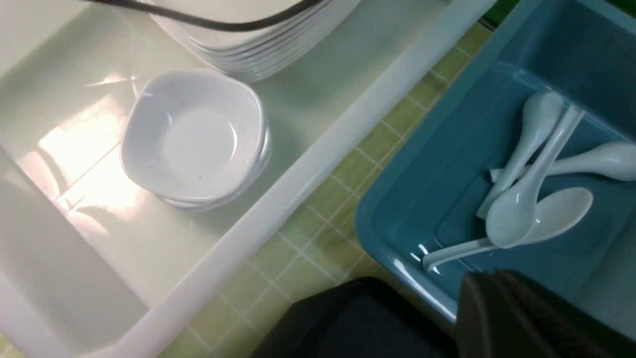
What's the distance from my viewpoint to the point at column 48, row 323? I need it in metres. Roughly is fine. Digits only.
0.29
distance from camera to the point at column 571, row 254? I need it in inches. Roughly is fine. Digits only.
16
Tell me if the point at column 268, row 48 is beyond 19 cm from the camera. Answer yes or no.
yes
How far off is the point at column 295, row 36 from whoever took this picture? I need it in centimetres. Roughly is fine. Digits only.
43
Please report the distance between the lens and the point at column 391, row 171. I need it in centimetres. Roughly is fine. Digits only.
35
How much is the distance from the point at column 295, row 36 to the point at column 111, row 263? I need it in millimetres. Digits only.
281
